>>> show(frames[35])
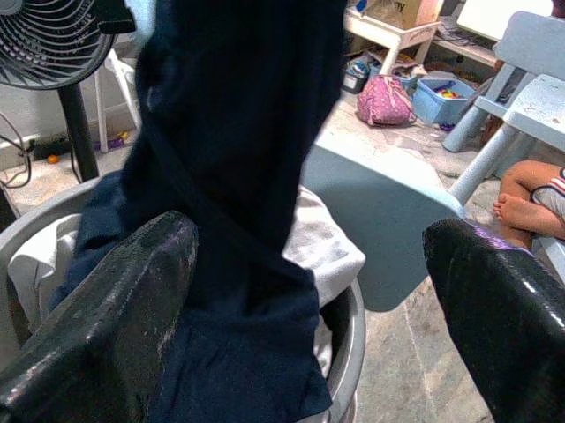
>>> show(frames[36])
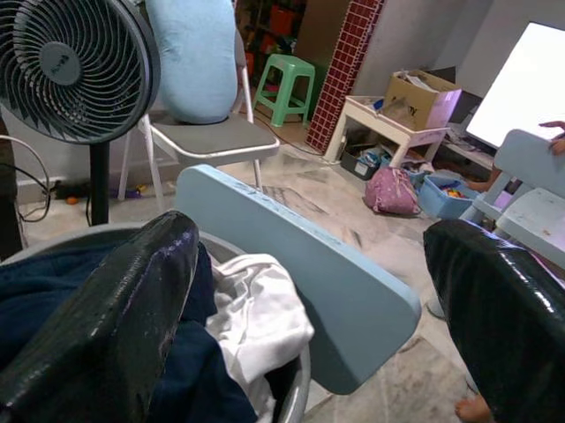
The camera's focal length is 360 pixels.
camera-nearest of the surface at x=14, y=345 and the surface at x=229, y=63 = the surface at x=14, y=345
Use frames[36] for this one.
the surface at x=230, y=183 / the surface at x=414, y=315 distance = 297 mm
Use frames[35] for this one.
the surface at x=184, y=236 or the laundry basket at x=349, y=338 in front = the surface at x=184, y=236
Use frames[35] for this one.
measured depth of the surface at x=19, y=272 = 323 mm
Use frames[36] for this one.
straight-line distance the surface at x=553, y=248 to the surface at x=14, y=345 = 1311 mm
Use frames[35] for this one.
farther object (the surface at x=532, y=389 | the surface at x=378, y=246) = the surface at x=378, y=246
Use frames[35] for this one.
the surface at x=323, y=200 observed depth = 439 mm
